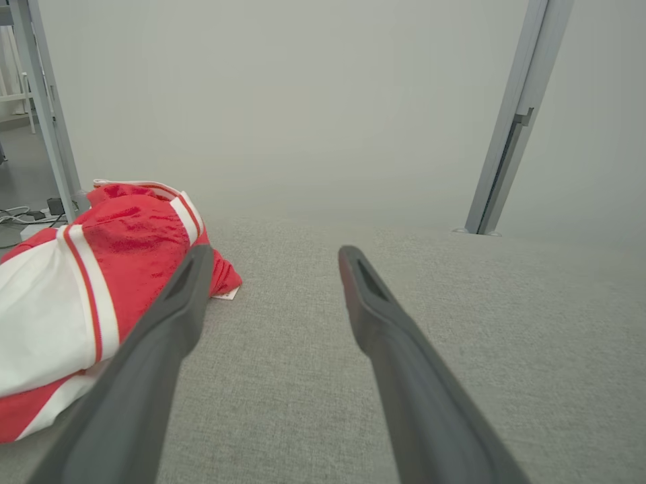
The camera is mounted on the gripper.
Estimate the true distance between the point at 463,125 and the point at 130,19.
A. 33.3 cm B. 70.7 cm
B
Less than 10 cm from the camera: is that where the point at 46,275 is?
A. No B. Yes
A
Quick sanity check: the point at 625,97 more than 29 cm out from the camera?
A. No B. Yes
B
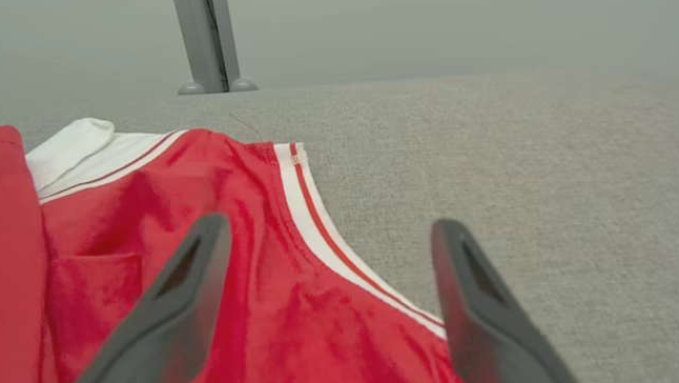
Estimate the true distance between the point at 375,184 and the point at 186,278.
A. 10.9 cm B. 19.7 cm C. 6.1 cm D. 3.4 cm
B
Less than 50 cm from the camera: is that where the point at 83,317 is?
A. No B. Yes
B
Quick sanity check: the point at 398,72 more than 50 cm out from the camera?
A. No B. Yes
B
